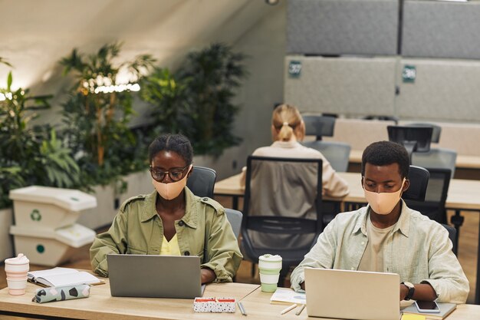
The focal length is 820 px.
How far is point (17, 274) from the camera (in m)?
2.566
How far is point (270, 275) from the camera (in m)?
2.637
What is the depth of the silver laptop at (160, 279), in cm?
248.4
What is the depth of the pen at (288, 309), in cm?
241.8
